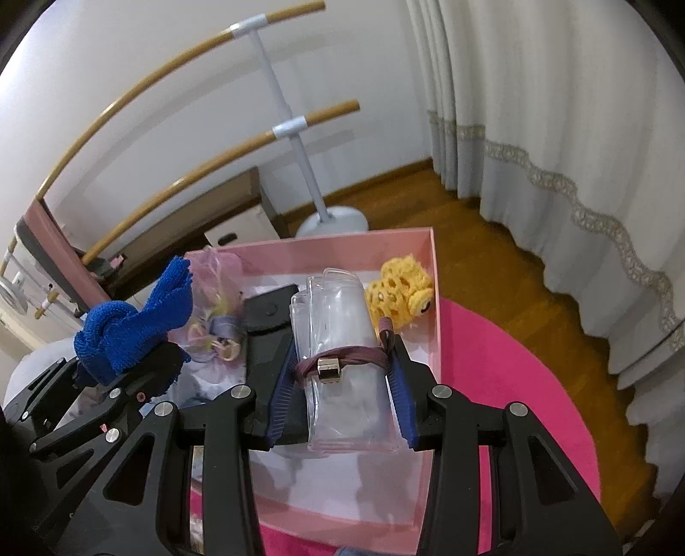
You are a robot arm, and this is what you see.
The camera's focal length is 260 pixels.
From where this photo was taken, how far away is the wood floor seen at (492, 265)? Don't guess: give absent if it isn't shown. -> The camera is 1004 mm from the wood floor seen at (492, 265).
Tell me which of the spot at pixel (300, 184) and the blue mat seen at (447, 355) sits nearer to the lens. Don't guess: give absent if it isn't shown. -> absent
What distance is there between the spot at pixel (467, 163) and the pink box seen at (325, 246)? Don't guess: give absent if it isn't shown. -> About 1127 mm apart.
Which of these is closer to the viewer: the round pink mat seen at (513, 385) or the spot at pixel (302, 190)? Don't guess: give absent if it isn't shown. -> It looks like the round pink mat seen at (513, 385) is nearer.
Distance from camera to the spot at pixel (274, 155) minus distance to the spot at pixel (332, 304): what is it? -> It's 1091 mm farther away.
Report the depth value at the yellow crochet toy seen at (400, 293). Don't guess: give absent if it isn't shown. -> It's 183 mm away.
